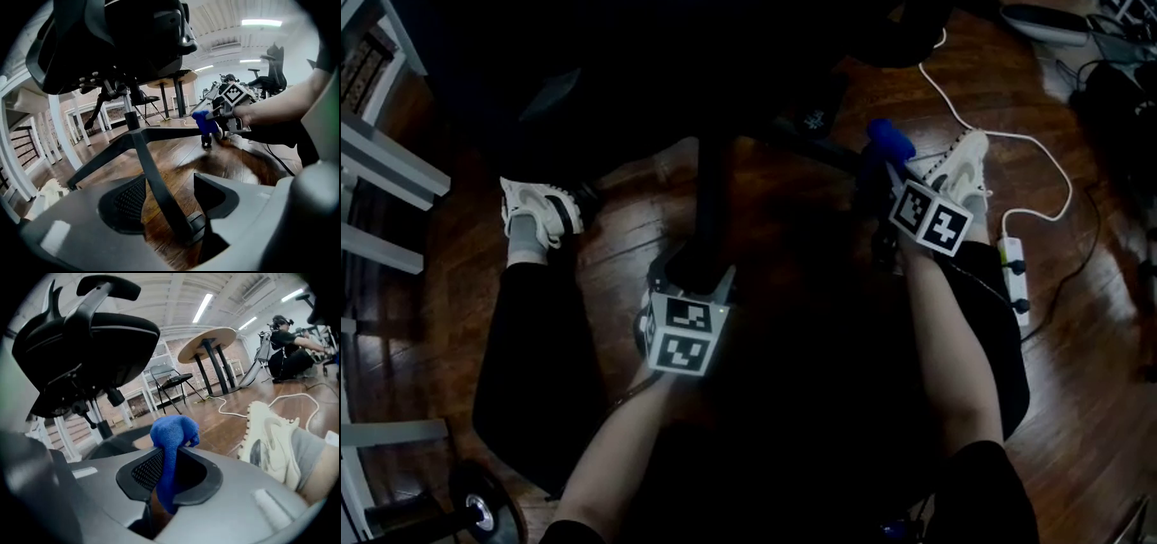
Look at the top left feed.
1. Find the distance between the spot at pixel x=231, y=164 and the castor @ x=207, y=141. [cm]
Approx. 17.1 centimetres.
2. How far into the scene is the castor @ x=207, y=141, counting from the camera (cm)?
Approx. 39.8 centimetres.
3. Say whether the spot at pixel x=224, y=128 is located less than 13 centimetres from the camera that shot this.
No.
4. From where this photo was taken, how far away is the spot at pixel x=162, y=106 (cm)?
Approx. 371.6 centimetres.
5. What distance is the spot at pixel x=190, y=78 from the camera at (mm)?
Approx. 1360 millimetres.
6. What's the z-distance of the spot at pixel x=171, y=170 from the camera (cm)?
Approx. 29.7 centimetres.
